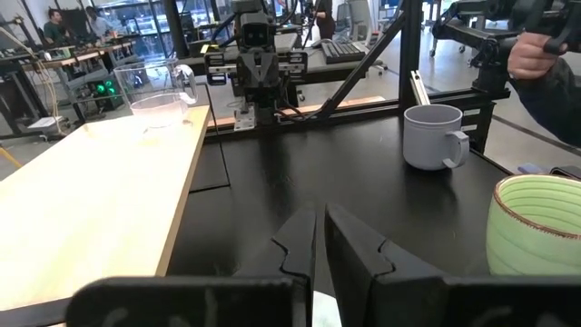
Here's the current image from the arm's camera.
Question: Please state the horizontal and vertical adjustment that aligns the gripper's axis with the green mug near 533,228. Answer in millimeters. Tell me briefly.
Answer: You'd move 171 millimeters right and 63 millimeters down.

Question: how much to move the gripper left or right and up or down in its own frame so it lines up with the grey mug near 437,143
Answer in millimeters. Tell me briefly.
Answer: Move 211 millimeters right and 66 millimeters down.

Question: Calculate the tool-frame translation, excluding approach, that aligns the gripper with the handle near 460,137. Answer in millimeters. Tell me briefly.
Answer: It's 230 millimeters right and 49 millimeters down.

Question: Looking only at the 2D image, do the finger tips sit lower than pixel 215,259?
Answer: No.

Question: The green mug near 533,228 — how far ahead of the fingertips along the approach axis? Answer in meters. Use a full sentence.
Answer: The forward distance from the fingertips along the tool axis to the green mug near 533,228 is 0.094 meters.

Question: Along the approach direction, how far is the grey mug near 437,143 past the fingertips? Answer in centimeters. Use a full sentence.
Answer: The gripper's remaining advance to be level with the grey mug near 437,143 is 34.0 centimeters.

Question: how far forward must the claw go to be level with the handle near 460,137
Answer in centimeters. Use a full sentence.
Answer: Measured along the approach axis, the fingertips are short of the handle near 460,137 by 31.2 centimeters.

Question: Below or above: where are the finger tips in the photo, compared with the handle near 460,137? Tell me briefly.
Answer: In the photo, the finger tips are below the handle near 460,137.

